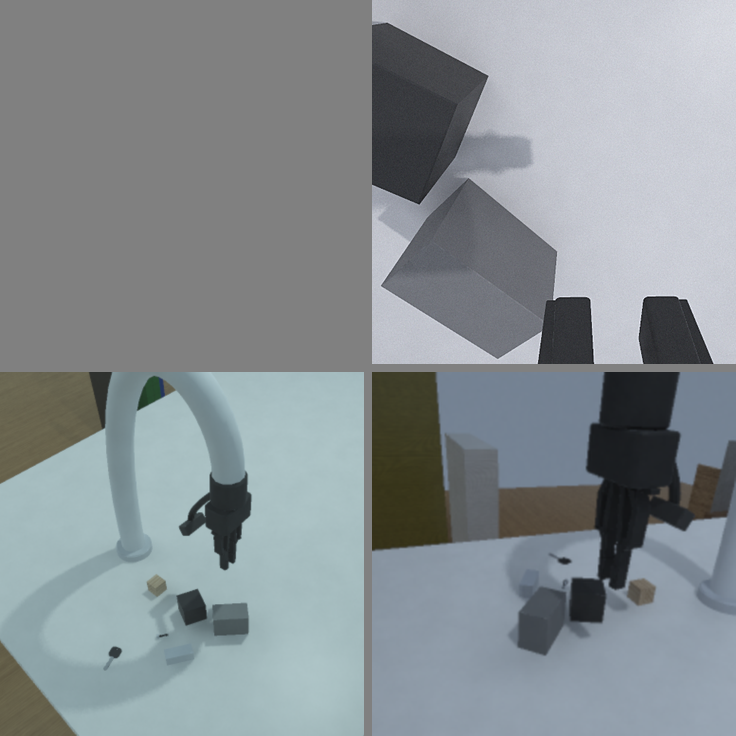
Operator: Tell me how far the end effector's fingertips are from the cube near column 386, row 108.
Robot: 106mm
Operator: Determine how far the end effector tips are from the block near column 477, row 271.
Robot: 83mm
